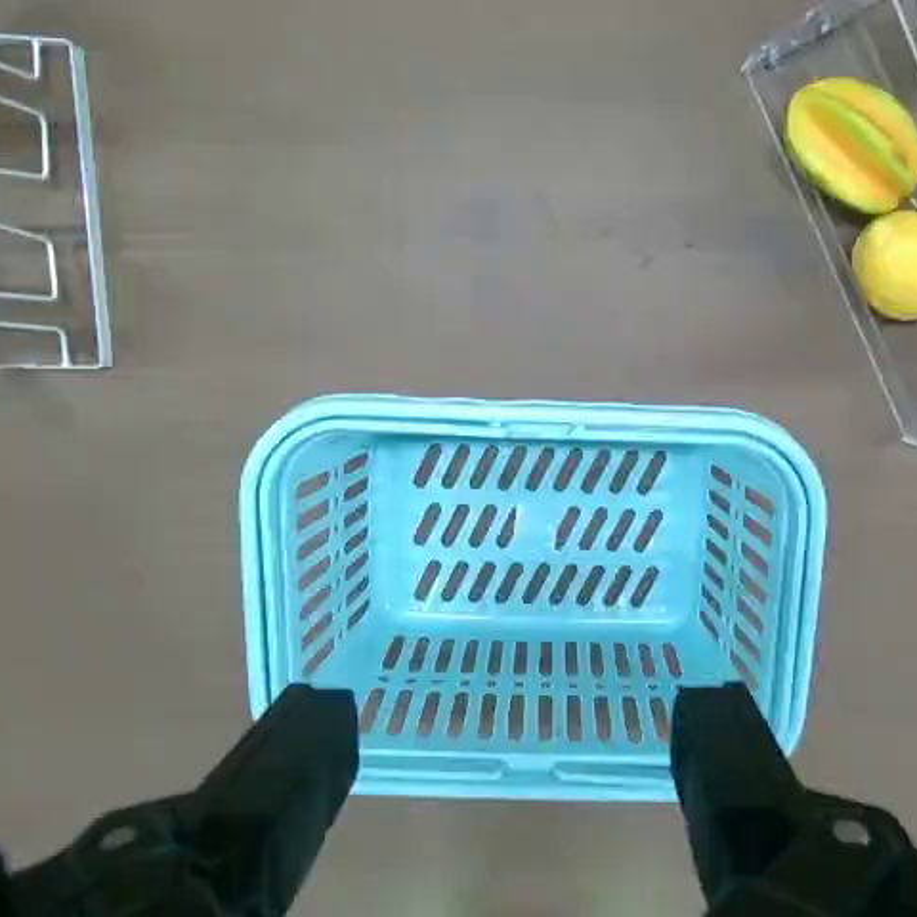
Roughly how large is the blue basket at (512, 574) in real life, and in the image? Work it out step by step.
Real span ≈ 31.9 cm
Opposite edges: (246, 591), (816, 608)
Span in the image = √((816 − 246)² + (608 − 591)²) = 570 px
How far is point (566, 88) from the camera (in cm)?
53.0
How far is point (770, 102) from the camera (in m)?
0.53
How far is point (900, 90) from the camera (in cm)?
53.2
